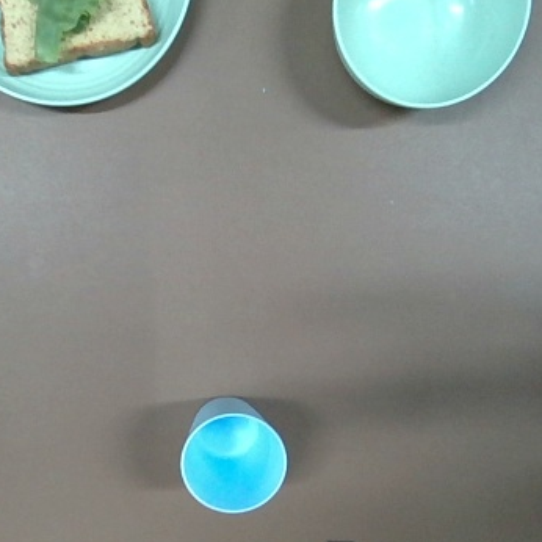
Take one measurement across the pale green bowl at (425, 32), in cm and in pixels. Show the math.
True span ≈ 12.8 cm
Opposite edges: (336, 35), (523, 35)
Span in pixels = 523 - 336 = 187 px
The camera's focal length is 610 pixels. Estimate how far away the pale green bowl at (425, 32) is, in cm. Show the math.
Depth = focal length · true span / span in pixels = 610 · 12.8 / 187 = 41.8 cm
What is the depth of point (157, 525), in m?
0.544
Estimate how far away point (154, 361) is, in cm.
51.6
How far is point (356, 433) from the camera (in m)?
0.526
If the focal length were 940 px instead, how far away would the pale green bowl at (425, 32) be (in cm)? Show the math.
Depth = focal length · true span / span in pixels = 940 · 12.8 / 187 = 64.3 cm
